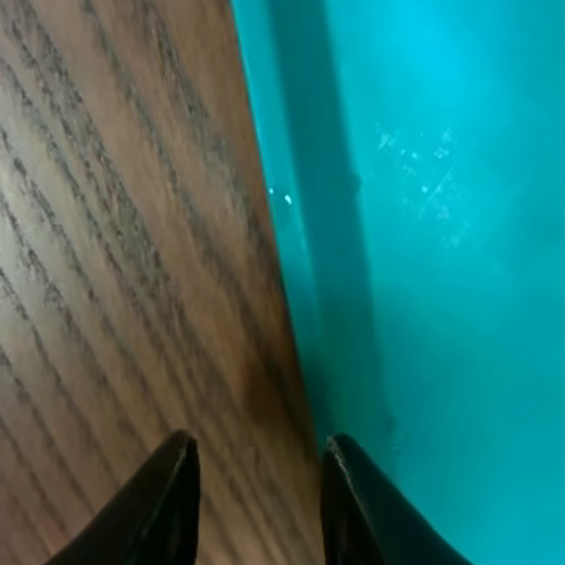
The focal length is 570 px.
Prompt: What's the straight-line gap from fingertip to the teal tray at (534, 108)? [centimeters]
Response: roughly 7.9 centimeters

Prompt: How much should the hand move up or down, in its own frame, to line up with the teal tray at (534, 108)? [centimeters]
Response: up by 5.3 centimeters

